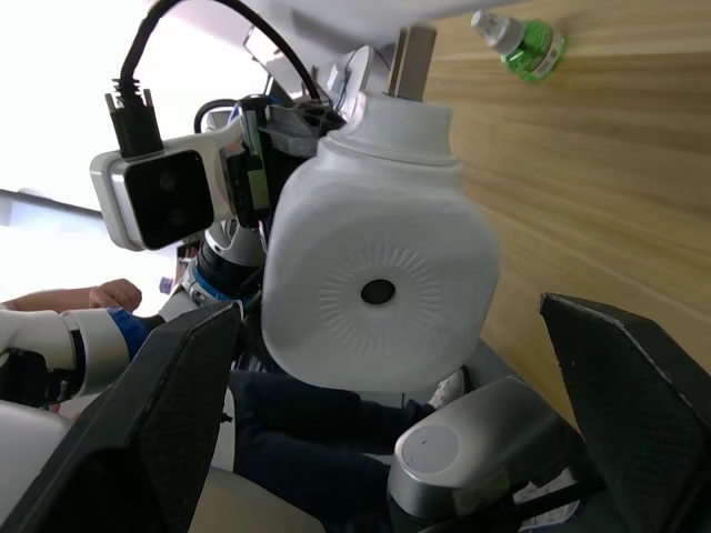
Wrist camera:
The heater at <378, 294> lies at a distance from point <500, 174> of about 32.4 cm.
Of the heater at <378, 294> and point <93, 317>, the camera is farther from point <93, 317>.
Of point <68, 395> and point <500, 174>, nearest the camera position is point <68, 395>.
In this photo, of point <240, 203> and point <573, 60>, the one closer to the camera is point <240, 203>.
